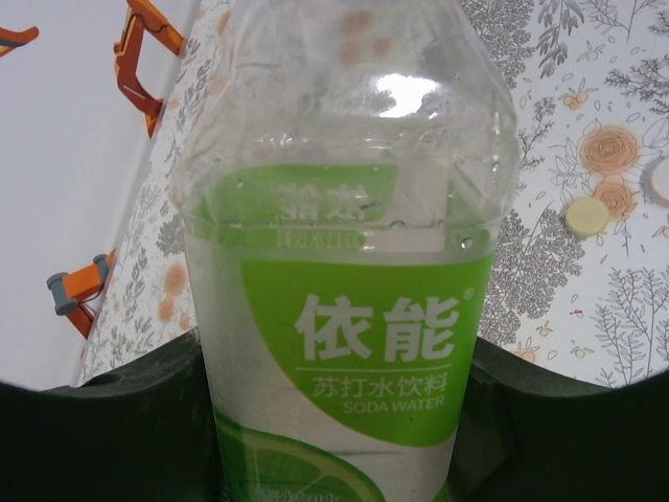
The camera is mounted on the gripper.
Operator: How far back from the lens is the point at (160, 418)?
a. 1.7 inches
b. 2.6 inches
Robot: b. 2.6 inches
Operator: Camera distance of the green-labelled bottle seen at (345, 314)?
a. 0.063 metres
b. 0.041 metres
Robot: a. 0.063 metres
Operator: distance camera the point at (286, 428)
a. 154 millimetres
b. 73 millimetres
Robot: b. 73 millimetres
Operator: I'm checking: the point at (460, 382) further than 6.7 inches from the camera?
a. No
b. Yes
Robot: a. No
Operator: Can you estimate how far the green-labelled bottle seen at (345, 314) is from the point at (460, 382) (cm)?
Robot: 2.8 centimetres
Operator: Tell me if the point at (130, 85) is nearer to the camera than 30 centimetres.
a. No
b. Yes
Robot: a. No
